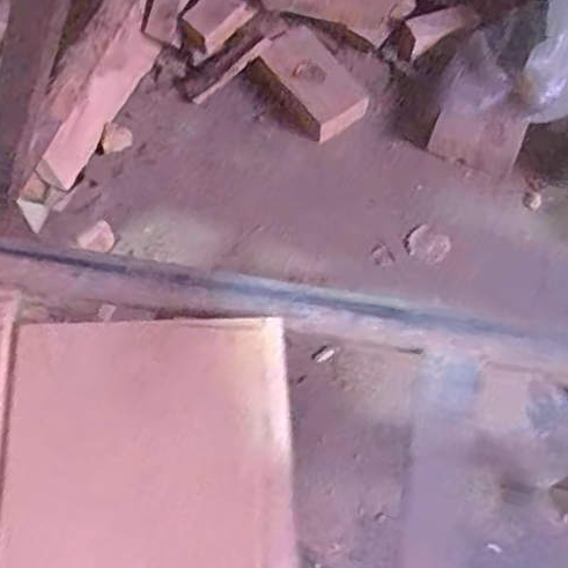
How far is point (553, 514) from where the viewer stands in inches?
29.59

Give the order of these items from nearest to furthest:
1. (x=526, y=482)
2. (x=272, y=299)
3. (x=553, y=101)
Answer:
(x=272, y=299)
(x=526, y=482)
(x=553, y=101)

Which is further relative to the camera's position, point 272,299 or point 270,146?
point 270,146

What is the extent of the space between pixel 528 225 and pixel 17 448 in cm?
76.1

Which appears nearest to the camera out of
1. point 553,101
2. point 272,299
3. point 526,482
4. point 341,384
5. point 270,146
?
point 272,299

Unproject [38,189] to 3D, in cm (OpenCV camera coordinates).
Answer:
(-33.6, -13.0, 97.1)

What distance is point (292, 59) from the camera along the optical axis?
3.420ft

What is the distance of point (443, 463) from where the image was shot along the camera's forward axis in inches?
31.54

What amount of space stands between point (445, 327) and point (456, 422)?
41.4 centimetres

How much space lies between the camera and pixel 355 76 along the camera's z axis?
102.0 centimetres

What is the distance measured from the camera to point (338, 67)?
40.38 inches

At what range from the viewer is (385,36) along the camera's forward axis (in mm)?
1112

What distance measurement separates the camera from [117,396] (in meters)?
0.401

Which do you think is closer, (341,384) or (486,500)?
(486,500)

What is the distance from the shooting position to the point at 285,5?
1.117m

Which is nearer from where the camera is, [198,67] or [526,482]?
[526,482]

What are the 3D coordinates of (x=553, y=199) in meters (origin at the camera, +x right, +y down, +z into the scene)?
(0.364, -0.114, 0.959)

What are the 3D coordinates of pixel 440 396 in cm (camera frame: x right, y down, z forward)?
(18.0, 12.9, 81.4)

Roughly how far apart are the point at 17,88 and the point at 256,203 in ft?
1.228

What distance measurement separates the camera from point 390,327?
1.412ft

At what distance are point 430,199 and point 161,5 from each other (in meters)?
0.491

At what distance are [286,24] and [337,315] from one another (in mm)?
756

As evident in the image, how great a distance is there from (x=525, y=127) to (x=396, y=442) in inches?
18.35
